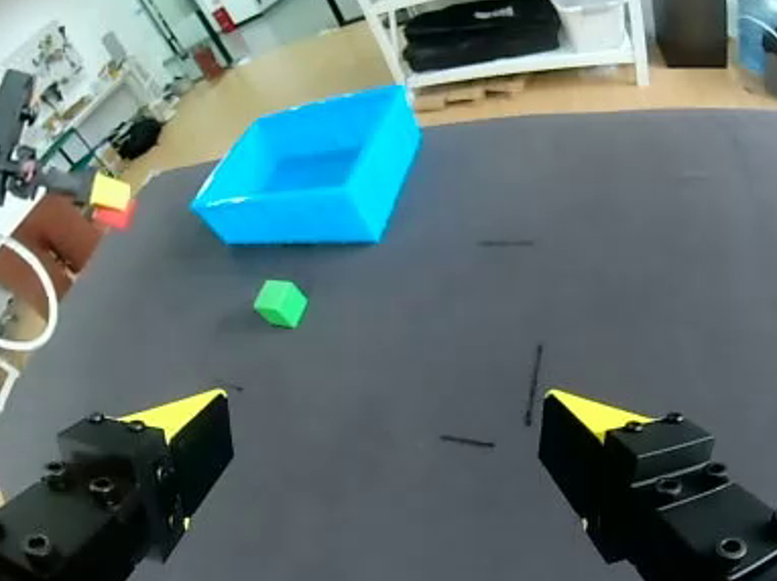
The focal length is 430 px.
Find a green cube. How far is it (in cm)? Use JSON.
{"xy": [281, 301], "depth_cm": 36.3}
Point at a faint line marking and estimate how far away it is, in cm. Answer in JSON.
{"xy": [535, 382], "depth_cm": 26.2}
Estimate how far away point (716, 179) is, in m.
0.296
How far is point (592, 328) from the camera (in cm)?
27.0
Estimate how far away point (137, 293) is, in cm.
52.0
